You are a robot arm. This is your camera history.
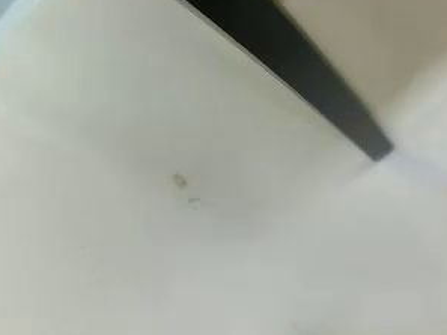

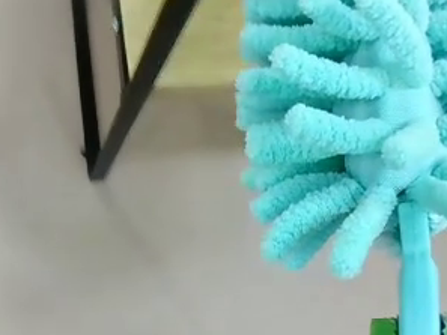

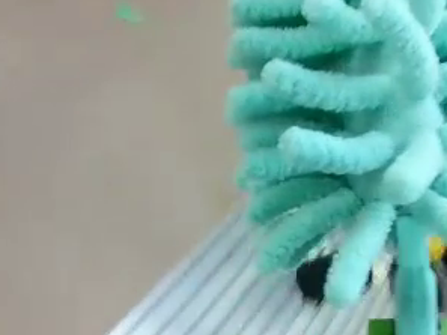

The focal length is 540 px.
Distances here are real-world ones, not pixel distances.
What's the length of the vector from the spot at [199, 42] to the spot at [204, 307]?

44.1 cm

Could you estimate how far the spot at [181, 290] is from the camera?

66.2 cm

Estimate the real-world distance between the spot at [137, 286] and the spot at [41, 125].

20.9 cm

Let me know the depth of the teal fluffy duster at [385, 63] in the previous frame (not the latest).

12.9 cm

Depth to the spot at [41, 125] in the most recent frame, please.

57.9 cm

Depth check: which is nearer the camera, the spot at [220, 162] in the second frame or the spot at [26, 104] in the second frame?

The spot at [26, 104] in the second frame

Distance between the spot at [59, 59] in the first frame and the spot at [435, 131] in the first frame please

17.6 cm

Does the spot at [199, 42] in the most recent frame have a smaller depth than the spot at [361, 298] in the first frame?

Nope

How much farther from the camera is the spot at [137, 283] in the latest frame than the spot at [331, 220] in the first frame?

37.1 cm

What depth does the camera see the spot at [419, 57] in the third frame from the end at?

21.6 cm

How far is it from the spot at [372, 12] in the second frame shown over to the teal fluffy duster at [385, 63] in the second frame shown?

1.4 cm

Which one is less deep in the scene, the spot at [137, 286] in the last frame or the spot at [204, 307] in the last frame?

The spot at [137, 286] in the last frame

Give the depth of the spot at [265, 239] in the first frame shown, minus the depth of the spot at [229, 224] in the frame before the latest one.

-21.1 cm

